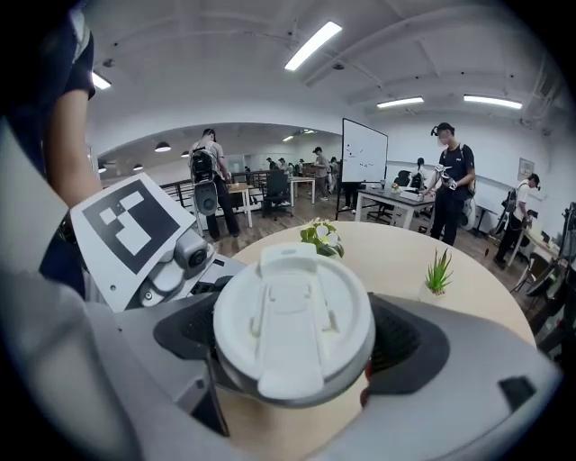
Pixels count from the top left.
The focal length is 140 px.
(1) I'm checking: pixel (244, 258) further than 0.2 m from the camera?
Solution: yes
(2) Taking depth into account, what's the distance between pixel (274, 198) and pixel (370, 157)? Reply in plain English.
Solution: The 3D distance between pixel (274, 198) and pixel (370, 157) comes to 1.96 m.
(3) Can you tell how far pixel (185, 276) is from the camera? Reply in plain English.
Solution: Looking through the camera, pixel (185, 276) is about 0.09 m away.
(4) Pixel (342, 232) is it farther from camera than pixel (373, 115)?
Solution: no
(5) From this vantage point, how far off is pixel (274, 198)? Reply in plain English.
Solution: The distance between the lens and pixel (274, 198) is 2.87 m.
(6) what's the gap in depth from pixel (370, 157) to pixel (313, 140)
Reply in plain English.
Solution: Pixel (313, 140) sits deeper in the scene than pixel (370, 157), by 2.21 m.
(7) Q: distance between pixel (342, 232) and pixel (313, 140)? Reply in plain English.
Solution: The 3D distance between pixel (342, 232) and pixel (313, 140) comes to 4.50 m.
